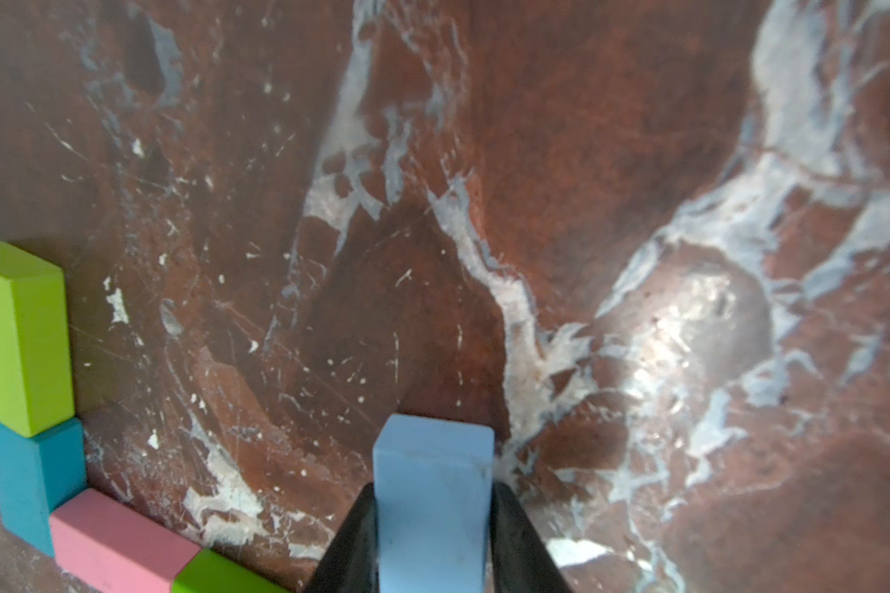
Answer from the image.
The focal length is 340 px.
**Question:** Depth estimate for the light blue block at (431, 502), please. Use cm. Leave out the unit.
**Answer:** 8.2

